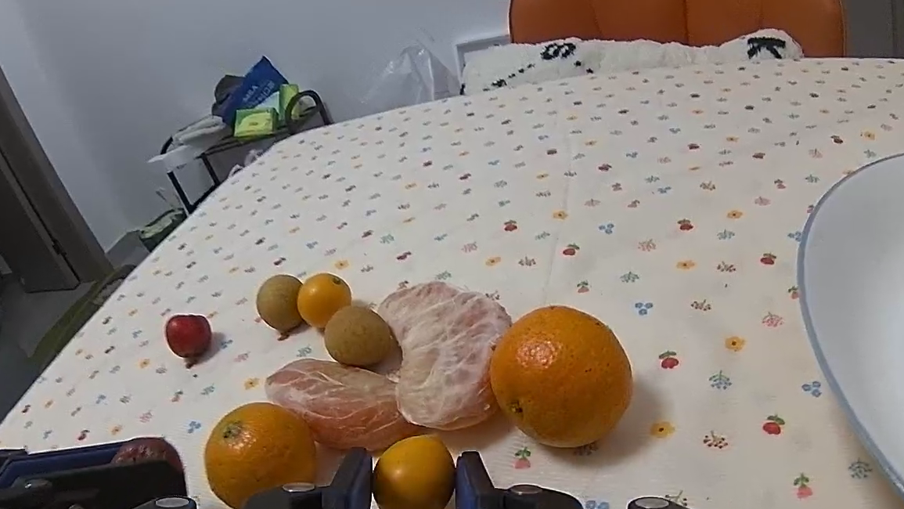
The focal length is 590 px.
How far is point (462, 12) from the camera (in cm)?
153.7
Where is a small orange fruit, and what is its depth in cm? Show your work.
Location: (324, 291)
Opposite edges: (301, 317), (340, 279)
Apparent size = √((340 − 301)² + (317 − 279)²) = 54 px
Physical size ≈ 2.5 cm
Depth = focal length × physical size / apparent size = 590 × 2.5 / 54 = 27.3 cm
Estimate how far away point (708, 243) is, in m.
0.229
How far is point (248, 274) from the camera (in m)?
0.345
